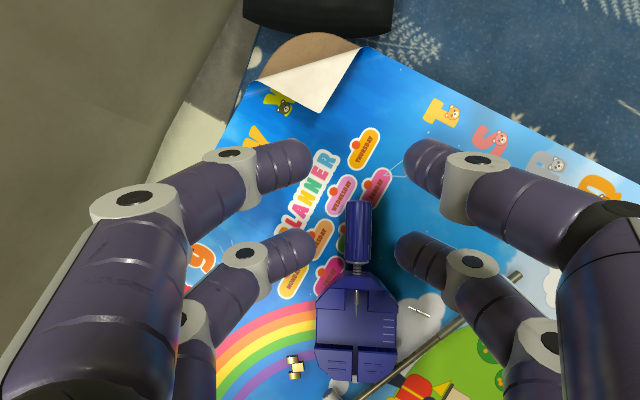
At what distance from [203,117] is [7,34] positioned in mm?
316

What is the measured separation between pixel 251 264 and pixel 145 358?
115 millimetres

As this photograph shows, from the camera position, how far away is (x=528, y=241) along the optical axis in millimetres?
116

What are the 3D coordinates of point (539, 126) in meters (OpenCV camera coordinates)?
(0.321, -0.107, 0.488)

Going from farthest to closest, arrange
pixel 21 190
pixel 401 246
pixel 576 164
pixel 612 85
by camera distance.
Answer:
pixel 612 85
pixel 21 190
pixel 576 164
pixel 401 246

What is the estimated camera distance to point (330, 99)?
0.247 meters

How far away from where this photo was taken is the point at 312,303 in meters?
0.246

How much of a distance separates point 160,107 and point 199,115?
0.070m

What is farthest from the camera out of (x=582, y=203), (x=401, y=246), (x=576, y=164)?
(x=576, y=164)

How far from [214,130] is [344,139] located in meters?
0.452

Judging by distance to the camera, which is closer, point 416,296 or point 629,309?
point 629,309

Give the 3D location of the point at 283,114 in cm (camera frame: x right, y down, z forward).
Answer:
(-2.7, -6.4, 25.1)

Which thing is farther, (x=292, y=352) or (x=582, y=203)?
(x=292, y=352)

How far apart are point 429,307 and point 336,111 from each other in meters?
0.157

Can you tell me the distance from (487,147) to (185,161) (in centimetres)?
55.0

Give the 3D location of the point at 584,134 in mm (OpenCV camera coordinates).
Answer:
(381, -94, 481)

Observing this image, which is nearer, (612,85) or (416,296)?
(416,296)

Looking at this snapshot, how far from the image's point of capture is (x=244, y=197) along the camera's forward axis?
0.510 ft

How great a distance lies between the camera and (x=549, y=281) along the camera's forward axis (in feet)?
0.753

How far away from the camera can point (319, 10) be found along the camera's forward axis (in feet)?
1.439

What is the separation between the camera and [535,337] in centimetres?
13.1

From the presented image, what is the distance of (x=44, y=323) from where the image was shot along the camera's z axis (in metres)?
0.066

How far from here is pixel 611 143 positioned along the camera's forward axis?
18.79 inches
